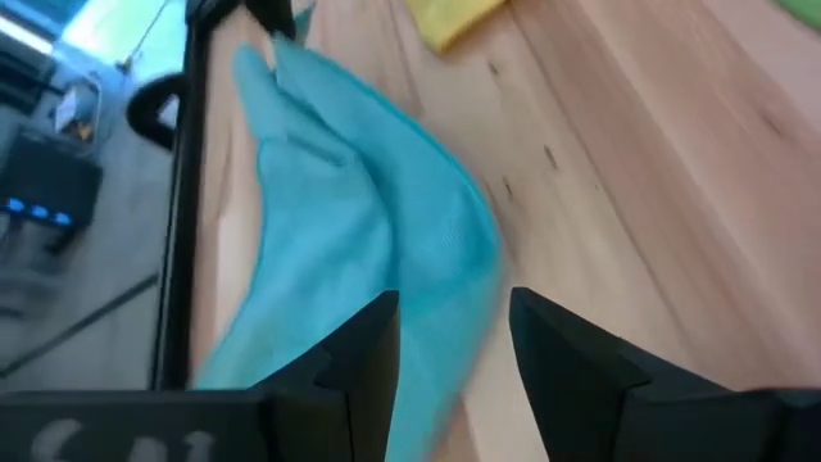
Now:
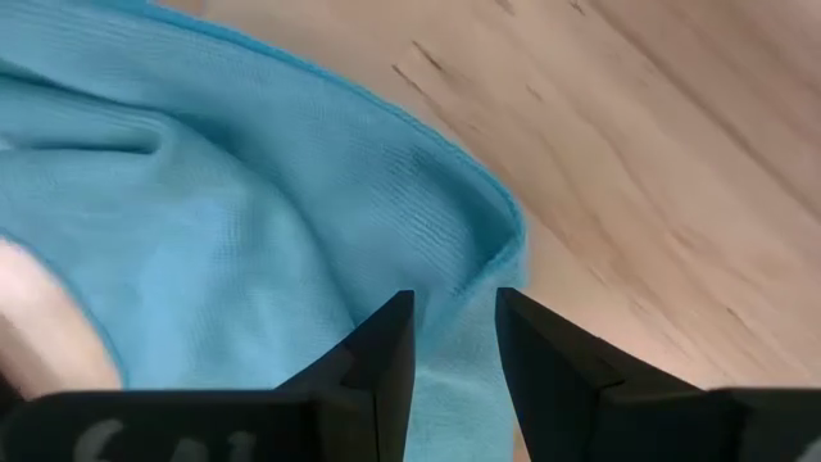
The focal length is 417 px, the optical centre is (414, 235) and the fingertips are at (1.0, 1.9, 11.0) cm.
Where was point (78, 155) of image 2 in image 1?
[312, 157]
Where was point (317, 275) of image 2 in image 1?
[382, 267]
